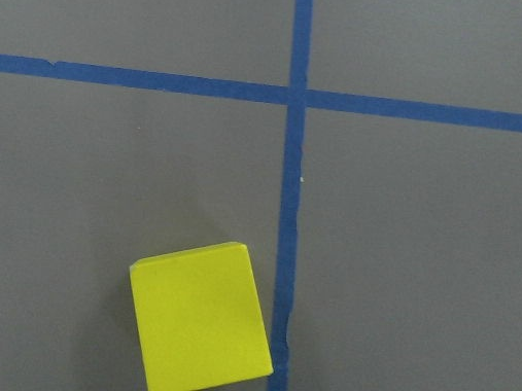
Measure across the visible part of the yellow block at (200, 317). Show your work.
Physical size ≈ 5.0 cm
Edges: (139, 329), (258, 307)
Size in pixels = √((258 − 139)² + (329 − 307)²) = 121 px
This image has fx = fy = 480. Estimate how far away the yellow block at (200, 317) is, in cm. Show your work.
Distance from the camera = focal length × physical size / size in pixels = 480 × 5.0 / 121 = 19.8 cm
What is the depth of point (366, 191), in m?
0.239
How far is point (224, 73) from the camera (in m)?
0.249
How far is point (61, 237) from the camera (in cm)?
23.6
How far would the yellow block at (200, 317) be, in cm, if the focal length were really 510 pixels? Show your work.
Distance from the camera = focal length × physical size / size in pixels = 510 × 5.0 / 121 = 21.1 cm
